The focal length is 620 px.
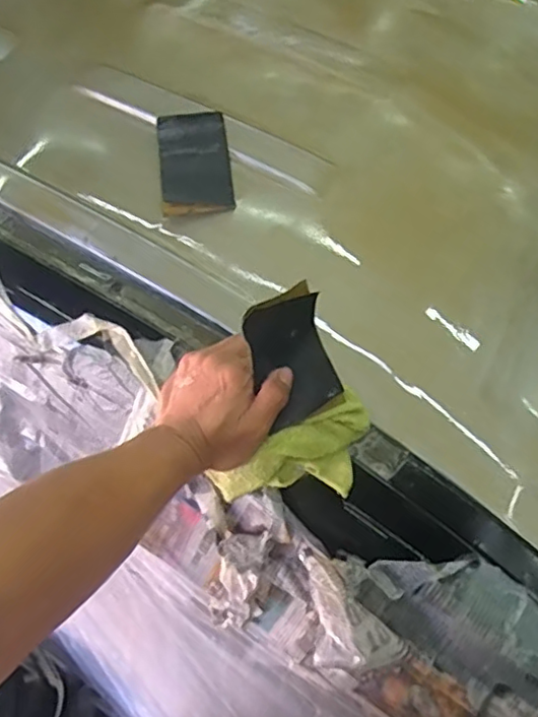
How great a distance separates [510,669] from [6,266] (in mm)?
584

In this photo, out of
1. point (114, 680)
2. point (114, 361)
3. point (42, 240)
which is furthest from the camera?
point (114, 680)

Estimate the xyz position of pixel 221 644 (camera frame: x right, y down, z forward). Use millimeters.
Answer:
(-55, 333, 725)

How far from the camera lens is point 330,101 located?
0.670 m

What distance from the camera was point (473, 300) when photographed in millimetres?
591

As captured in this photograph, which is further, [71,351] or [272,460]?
[71,351]

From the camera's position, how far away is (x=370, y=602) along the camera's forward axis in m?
0.537

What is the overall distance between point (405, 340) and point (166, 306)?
22.9cm

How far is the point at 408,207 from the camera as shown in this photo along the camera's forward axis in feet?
1.986

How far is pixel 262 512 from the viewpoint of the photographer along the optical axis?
1.770ft

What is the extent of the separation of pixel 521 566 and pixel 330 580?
0.164 metres

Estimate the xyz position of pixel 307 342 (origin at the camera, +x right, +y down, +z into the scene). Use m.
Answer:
(0.031, -0.013, 0.508)

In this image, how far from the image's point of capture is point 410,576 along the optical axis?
511 mm

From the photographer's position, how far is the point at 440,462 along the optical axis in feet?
1.799

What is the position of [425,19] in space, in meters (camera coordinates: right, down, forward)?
(0.194, -0.418, 0.764)

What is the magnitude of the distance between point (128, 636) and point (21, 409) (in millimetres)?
370

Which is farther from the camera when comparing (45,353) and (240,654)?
(240,654)

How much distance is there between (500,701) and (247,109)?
61.9cm

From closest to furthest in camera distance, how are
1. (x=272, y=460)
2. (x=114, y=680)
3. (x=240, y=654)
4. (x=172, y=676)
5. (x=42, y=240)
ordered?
(x=272, y=460), (x=42, y=240), (x=240, y=654), (x=172, y=676), (x=114, y=680)

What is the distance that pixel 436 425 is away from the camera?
55.9cm

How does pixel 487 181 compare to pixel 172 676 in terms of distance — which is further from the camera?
pixel 172 676

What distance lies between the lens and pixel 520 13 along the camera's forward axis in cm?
78.1

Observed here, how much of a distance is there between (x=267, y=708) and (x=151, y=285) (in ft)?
1.690
